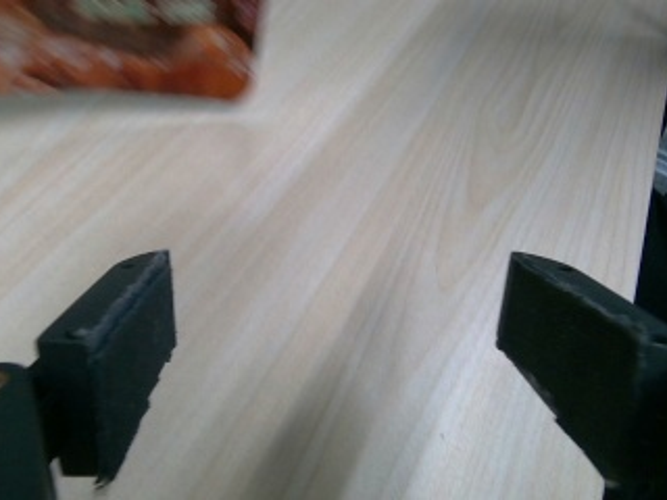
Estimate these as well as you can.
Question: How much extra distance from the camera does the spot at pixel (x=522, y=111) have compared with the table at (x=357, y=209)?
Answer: 4.9 centimetres

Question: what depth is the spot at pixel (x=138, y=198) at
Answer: 16.1 centimetres

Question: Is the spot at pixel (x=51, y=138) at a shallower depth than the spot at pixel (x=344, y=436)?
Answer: no

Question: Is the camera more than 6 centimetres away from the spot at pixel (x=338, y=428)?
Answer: yes

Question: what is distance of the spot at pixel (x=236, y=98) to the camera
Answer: 19.1 centimetres

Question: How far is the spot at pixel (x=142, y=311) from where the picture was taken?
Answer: 7.6 centimetres

